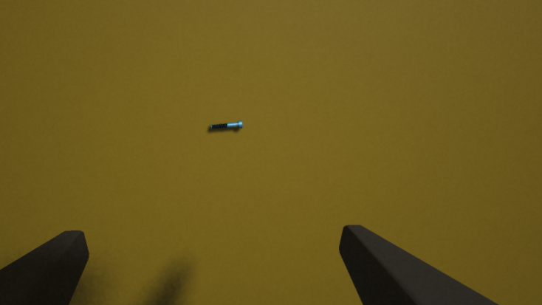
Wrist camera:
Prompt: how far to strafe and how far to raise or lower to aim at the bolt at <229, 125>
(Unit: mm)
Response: Right 8 mm / up 5 mm.

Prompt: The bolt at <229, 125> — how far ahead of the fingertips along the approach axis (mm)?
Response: 93 mm.

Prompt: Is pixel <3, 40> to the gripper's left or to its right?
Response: Left.

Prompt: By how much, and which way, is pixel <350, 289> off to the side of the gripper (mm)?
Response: Right 104 mm.

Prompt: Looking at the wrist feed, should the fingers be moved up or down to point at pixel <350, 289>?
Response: Down.

